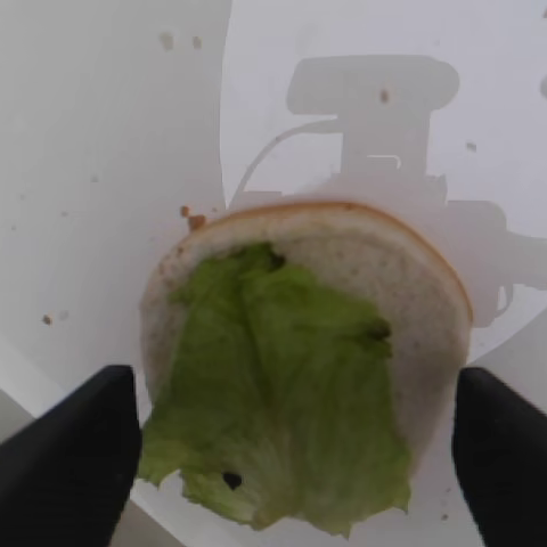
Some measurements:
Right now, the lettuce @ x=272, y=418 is 22 mm from the gripper tips.
